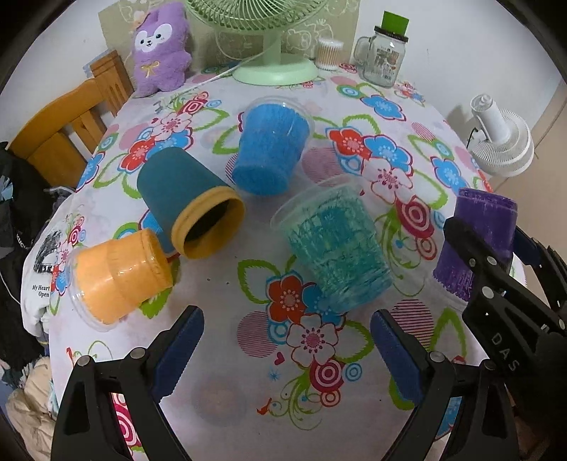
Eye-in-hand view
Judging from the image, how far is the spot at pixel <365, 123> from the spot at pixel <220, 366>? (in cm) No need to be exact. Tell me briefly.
Just about 35 cm.
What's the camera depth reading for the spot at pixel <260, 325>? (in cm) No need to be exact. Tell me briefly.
The camera is 17 cm from the spot at pixel <260, 325>.
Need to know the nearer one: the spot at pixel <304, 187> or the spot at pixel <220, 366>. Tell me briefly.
The spot at pixel <220, 366> sits closer.
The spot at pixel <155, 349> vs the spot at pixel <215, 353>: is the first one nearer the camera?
Yes
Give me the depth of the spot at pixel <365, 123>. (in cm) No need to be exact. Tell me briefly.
Around 27 cm.
